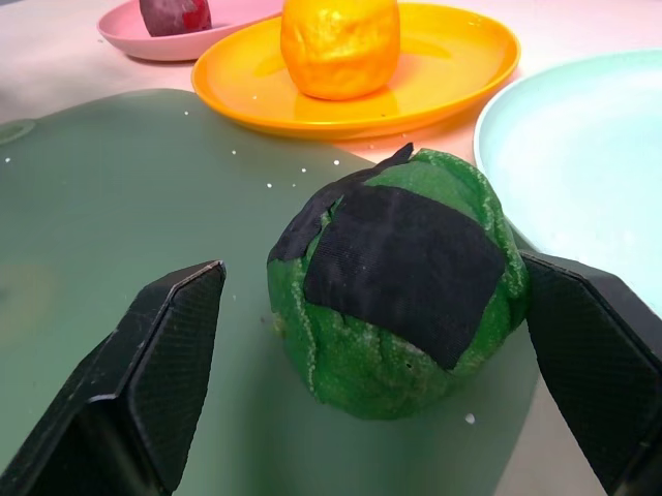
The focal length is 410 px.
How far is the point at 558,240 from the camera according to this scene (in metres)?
0.14

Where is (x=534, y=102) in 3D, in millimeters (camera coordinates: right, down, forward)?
(101, -71, 198)

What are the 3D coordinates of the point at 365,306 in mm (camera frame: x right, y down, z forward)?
(7, 11, 76)

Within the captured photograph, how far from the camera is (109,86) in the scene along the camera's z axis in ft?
1.00

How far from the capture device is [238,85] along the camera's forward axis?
0.863ft

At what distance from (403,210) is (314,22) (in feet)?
0.54

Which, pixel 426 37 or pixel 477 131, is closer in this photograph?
pixel 477 131

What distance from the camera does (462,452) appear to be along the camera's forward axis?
99 millimetres

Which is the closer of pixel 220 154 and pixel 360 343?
pixel 360 343

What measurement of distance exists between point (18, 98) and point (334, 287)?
1.133 feet

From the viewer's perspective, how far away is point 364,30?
0.21 metres

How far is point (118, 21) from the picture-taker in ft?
1.23

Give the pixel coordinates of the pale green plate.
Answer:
(589,156)

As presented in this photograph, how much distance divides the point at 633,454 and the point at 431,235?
0.05 meters

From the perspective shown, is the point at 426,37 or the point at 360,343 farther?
the point at 426,37

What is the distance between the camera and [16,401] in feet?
0.40

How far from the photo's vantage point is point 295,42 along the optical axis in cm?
21.8

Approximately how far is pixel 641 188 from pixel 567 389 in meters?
0.13
